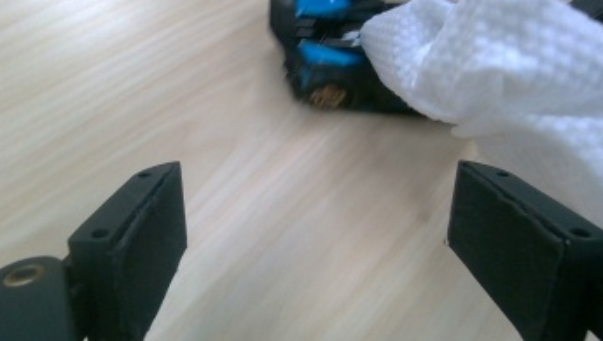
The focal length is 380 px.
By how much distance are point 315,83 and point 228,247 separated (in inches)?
3.32

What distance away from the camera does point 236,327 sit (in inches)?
5.65

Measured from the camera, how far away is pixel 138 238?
0.074 m

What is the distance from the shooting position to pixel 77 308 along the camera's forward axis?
0.208 feet

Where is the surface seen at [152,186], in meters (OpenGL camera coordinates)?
(-0.035, -0.004, -0.087)

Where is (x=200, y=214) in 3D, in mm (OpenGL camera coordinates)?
(-44, -19, -161)

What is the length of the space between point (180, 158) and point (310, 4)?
0.098 m

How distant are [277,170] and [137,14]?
0.409ft

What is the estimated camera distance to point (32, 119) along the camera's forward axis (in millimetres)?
168

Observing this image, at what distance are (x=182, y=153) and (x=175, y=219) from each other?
0.082 meters

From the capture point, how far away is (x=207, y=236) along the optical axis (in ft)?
0.516

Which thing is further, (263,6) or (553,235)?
(263,6)

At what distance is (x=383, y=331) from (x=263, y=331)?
0.156ft

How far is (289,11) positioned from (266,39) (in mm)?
36

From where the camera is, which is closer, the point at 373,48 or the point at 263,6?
the point at 373,48

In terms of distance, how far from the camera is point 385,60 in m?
0.143

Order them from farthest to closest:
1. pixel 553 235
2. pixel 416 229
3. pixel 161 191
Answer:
1. pixel 416 229
2. pixel 161 191
3. pixel 553 235

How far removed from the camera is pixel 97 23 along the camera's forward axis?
201 millimetres

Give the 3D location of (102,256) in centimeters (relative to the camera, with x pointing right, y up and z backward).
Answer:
(-3.5, -1.5, -6.6)

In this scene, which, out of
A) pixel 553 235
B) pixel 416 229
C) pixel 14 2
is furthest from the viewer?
pixel 14 2

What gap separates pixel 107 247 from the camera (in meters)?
0.065

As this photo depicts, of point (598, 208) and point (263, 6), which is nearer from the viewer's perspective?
point (598, 208)

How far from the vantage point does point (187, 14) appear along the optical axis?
0.214 metres
